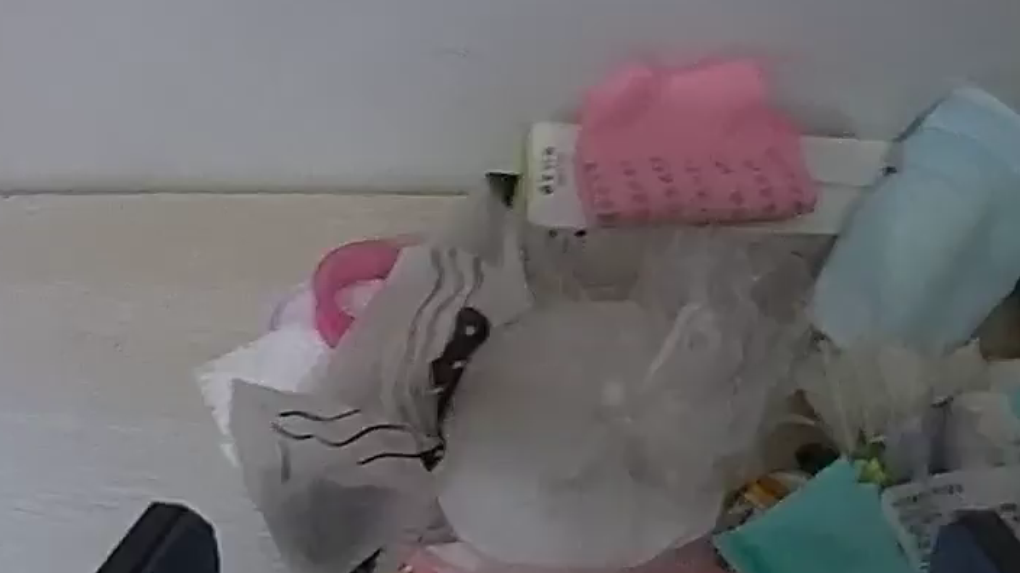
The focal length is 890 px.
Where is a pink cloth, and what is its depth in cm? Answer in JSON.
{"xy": [674, 141], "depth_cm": 30.0}
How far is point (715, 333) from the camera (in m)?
0.270
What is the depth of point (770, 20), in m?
0.291
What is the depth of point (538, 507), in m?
0.251
